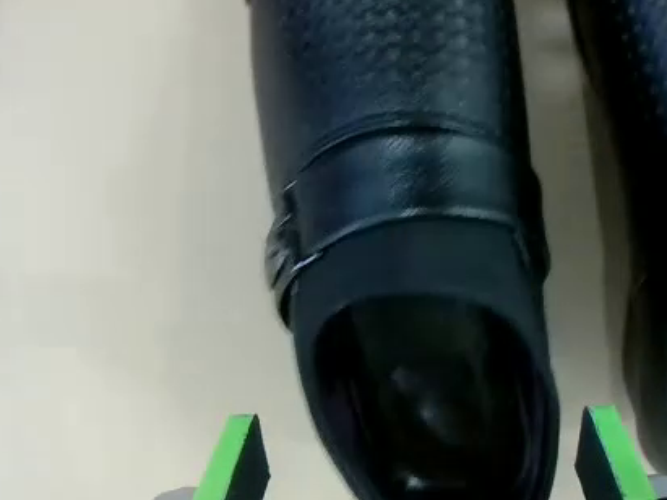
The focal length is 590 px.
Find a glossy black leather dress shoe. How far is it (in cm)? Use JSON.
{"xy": [408, 252], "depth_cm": 12.6}
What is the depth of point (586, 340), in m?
0.239
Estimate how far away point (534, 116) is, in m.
0.207
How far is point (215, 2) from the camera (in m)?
0.193
